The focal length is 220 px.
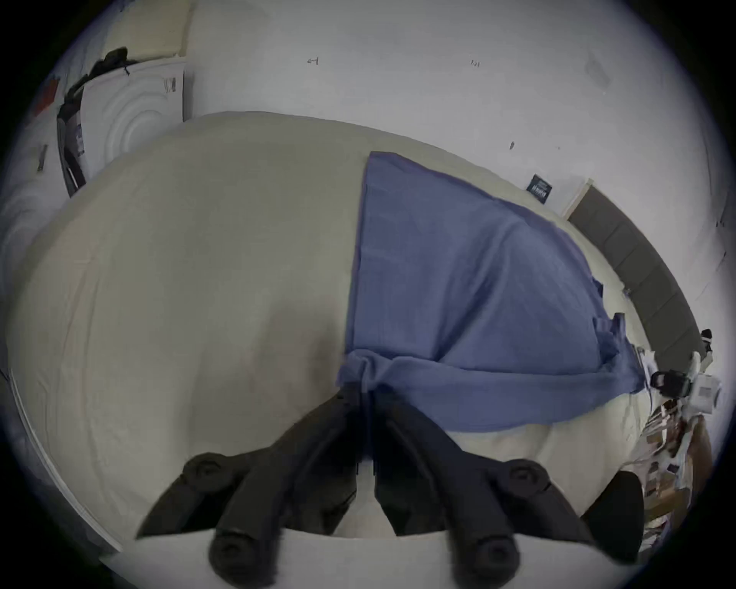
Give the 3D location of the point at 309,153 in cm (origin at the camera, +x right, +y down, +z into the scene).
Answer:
(-10.6, -25.7, 33.3)

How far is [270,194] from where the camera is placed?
0.23 meters

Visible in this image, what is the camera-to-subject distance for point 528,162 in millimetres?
786

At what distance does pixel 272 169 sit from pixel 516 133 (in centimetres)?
112.1

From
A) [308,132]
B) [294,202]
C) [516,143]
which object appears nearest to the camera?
[294,202]

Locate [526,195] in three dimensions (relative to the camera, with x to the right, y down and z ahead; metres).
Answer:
(0.731, -0.463, 0.767)

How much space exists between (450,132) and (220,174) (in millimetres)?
953

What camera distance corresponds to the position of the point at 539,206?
739 millimetres

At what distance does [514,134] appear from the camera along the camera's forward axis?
69.5cm

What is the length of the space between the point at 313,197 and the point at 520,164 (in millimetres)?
1166

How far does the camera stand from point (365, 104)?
0.68m

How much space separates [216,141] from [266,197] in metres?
0.34

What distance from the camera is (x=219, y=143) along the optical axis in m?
0.32

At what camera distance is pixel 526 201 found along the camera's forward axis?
2.156ft

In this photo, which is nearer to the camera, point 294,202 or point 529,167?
point 294,202

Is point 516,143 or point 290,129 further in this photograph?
point 516,143

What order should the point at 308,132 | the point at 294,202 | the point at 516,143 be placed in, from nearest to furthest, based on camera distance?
1. the point at 294,202
2. the point at 308,132
3. the point at 516,143

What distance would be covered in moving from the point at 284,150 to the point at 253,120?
0.43 meters

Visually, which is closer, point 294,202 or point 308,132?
point 294,202

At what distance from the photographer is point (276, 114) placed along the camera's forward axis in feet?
2.17

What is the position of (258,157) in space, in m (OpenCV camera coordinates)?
(-0.186, -0.234, 0.290)

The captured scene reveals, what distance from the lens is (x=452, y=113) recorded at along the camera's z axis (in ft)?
2.23

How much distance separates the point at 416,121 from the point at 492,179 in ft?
1.34
